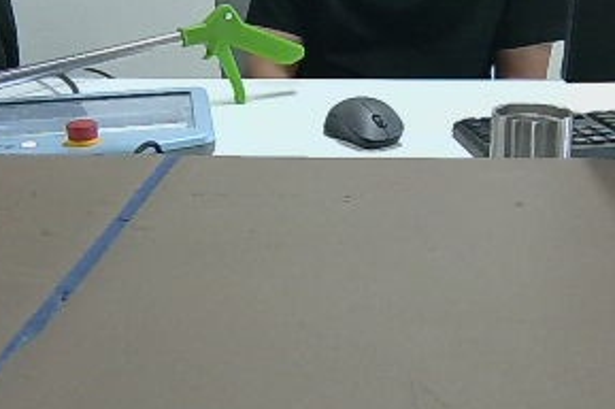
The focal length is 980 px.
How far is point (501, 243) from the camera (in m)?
0.518
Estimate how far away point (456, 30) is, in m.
1.503
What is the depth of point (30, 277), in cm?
47.7
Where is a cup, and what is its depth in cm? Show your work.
Position in the image: (526, 131)
Edges: (492, 129), (571, 129)
Span in the image = 571 - 492 = 79 px
Real span: about 5.5 cm
Depth = focal length * real span / span in the image = 980 * 5.5 / 79 = 68.2 cm
